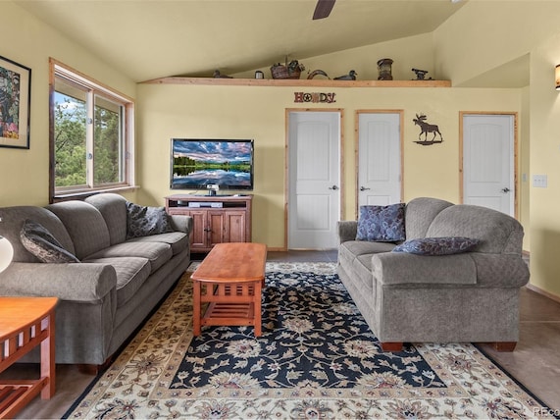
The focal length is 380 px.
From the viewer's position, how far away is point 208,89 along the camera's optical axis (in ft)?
18.6

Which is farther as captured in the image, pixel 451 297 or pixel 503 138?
pixel 503 138

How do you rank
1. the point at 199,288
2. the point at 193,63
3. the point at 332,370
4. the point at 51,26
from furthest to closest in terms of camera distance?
the point at 193,63 → the point at 51,26 → the point at 199,288 → the point at 332,370

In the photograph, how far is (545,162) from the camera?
146 inches

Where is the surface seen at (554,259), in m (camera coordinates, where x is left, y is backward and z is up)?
(-2.59, -3.58, -0.47)

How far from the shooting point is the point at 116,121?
208 inches

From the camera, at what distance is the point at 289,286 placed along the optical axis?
12.8 feet

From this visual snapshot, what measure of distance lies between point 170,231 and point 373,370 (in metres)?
2.81

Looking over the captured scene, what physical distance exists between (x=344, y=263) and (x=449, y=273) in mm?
1423

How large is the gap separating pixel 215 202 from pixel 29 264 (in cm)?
312

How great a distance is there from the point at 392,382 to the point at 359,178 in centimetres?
400

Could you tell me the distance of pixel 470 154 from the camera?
18.9ft

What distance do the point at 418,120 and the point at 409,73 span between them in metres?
0.87

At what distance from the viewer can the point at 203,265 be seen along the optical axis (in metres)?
3.02

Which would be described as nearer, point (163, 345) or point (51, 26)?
point (163, 345)

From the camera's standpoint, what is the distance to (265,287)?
12.7 ft

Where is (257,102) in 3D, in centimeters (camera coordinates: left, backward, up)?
(34, -570, 160)

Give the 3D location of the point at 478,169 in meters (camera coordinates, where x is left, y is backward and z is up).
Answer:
(-3.00, -5.77, 0.62)

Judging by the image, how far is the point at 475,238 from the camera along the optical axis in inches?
99.3

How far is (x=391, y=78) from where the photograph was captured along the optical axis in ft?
18.8

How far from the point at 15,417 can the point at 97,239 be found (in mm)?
1829

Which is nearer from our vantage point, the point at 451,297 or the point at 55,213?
the point at 451,297

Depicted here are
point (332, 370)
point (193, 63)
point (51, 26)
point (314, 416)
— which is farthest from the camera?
point (193, 63)
